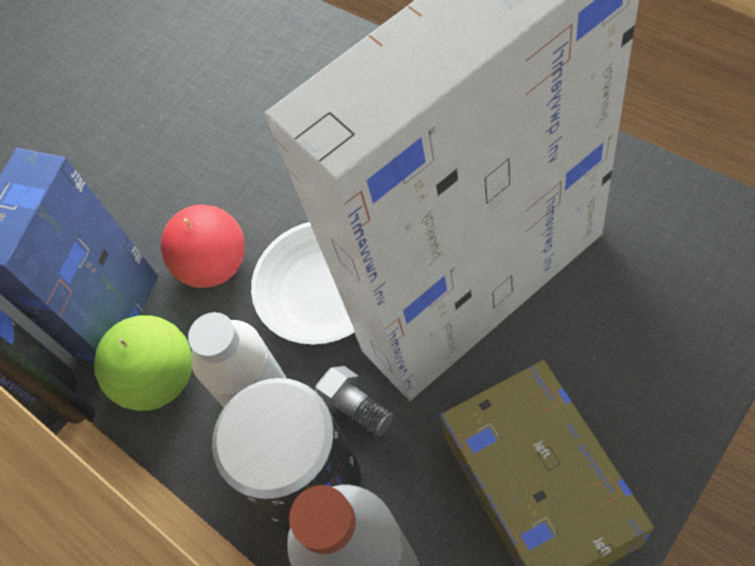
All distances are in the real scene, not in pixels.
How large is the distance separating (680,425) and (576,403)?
0.233 feet

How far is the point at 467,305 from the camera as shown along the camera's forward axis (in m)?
0.577

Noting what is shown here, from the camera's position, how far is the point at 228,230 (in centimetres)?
66.1

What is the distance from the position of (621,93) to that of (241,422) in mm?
302

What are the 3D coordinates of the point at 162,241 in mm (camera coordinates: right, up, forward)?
(-165, 32, 664)

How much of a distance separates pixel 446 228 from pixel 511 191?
0.169ft

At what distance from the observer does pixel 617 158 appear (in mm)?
696

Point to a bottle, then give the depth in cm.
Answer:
(229, 357), 55.8 cm

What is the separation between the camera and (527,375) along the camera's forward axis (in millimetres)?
560

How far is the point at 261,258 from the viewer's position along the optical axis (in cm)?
67.3

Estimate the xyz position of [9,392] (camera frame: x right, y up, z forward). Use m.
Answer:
(-0.257, -0.077, 0.603)

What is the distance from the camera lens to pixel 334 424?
525mm

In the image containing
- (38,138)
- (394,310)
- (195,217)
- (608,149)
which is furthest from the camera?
(38,138)

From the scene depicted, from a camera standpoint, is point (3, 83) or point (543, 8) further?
point (3, 83)

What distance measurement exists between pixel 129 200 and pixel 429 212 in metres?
0.383

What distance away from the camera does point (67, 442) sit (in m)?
0.640

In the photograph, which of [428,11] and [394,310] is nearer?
[428,11]

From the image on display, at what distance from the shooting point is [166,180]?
754 millimetres
